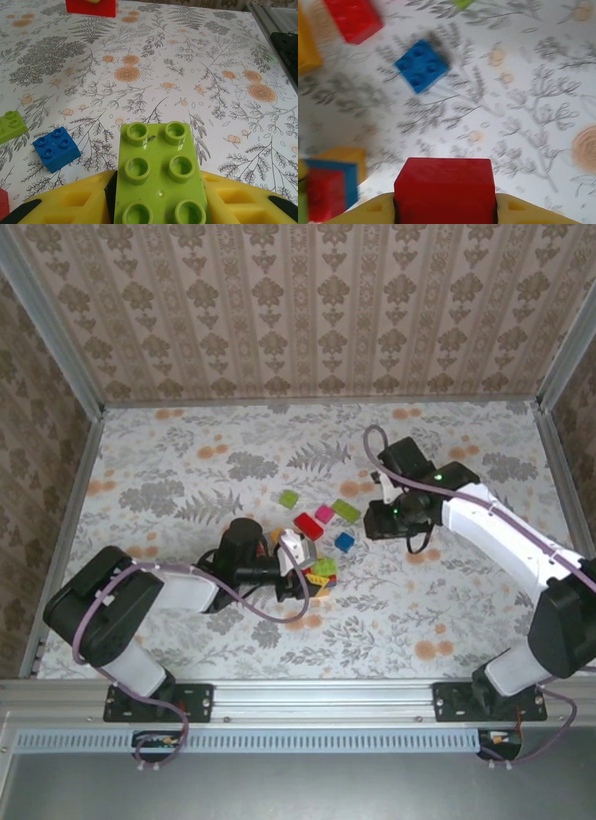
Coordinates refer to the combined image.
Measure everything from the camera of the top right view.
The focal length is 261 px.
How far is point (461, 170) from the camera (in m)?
0.087
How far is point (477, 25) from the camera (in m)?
0.208
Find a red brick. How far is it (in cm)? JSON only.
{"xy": [445, 217], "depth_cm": 7.9}
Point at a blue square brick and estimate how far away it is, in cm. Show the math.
Pixel: (421, 66)
Opposite edges: (405, 78), (437, 51)
Apparent span = √((437 - 405)² + (78 - 51)²) = 42 px
Physical span ≈ 3.3 cm
Distance from the camera = focal length × physical span / apparent span = 261 × 3.3 / 42 = 20.5 cm
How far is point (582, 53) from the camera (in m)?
0.192
